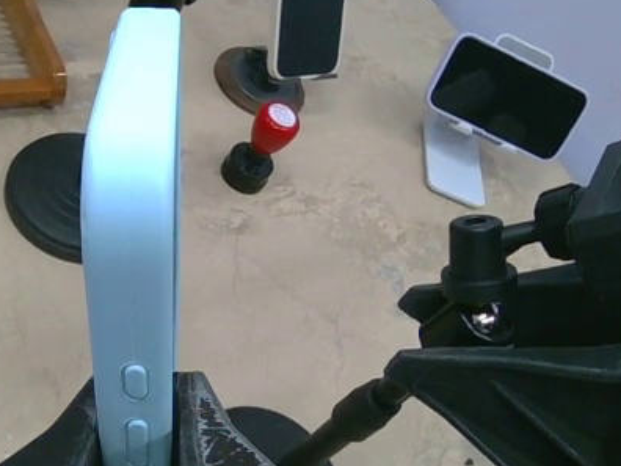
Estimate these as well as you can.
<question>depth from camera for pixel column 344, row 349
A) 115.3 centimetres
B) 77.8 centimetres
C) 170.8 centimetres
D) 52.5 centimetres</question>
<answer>D</answer>
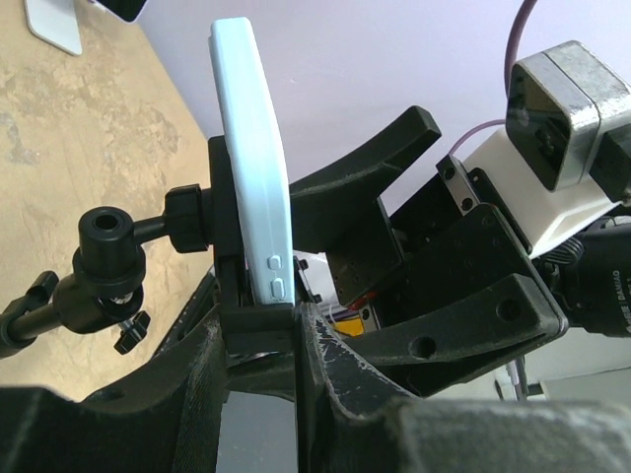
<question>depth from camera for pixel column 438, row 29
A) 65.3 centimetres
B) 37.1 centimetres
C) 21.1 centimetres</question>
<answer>A</answer>
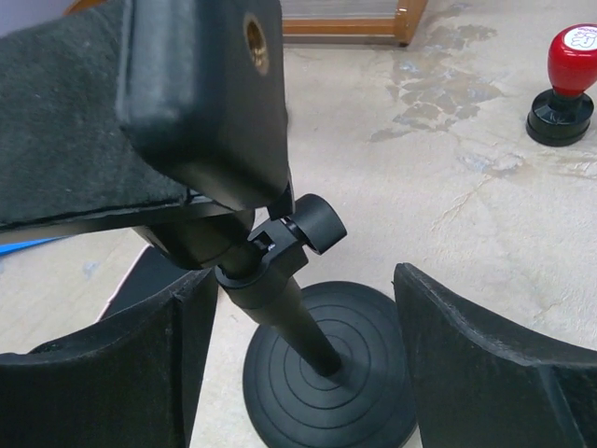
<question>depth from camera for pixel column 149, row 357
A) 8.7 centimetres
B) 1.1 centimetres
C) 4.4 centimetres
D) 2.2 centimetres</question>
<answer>A</answer>
